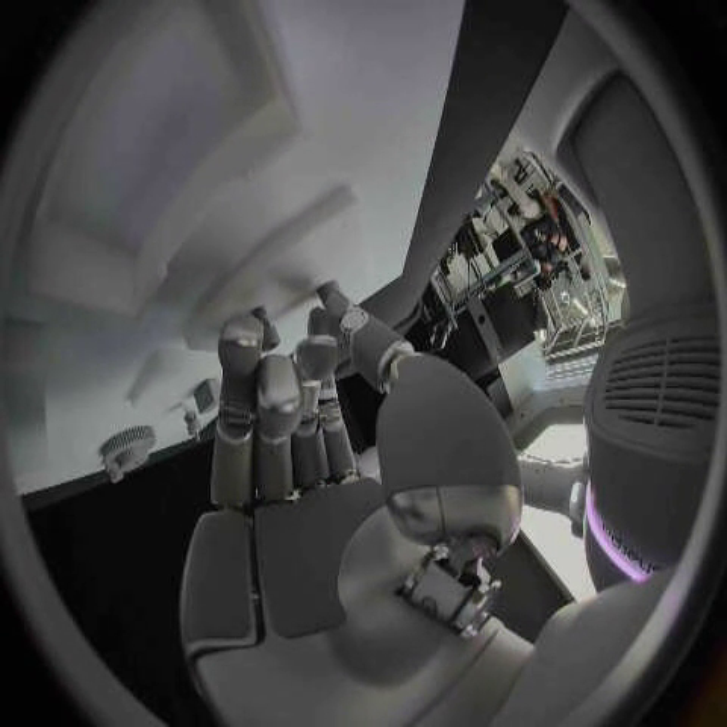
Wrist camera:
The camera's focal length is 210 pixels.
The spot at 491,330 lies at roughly 99.1 centimeters from the camera.
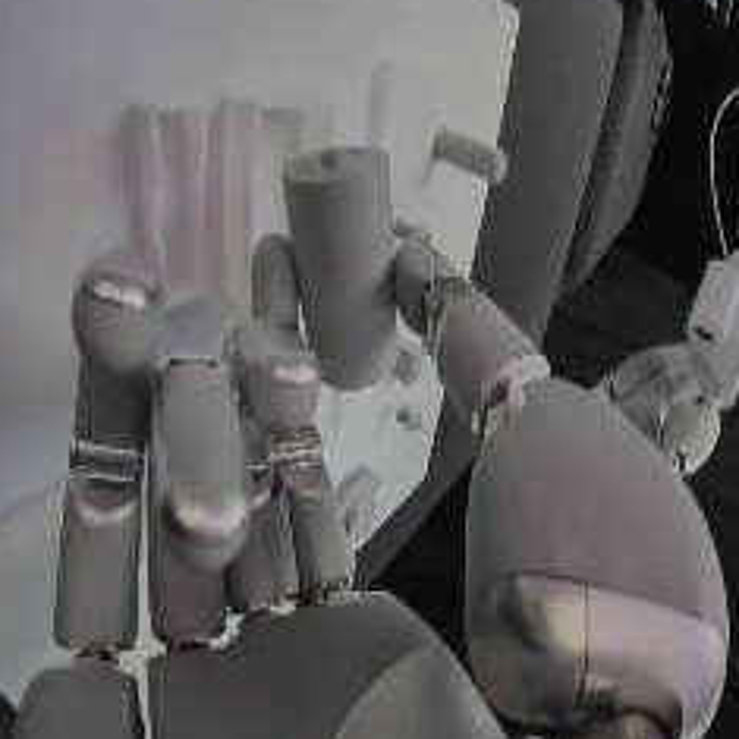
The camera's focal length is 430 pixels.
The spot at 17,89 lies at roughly 8.2 centimeters from the camera.
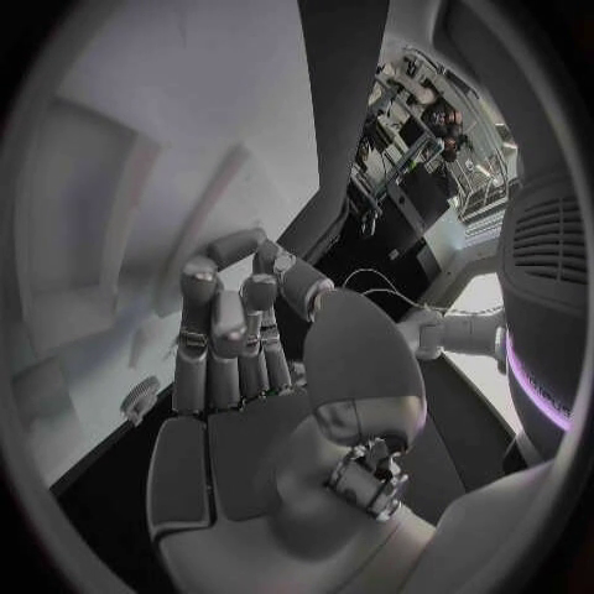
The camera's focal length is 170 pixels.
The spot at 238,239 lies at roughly 11.9 centimeters from the camera.
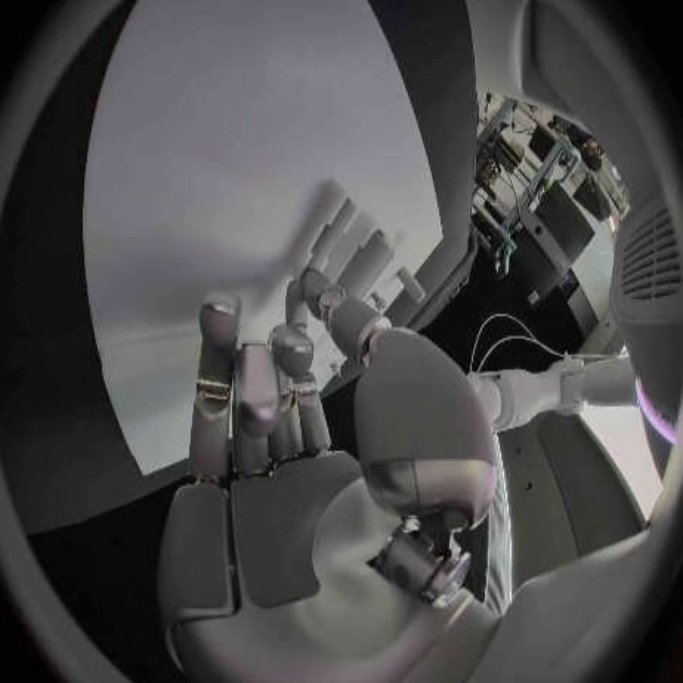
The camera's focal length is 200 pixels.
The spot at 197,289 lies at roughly 9.4 centimeters from the camera.
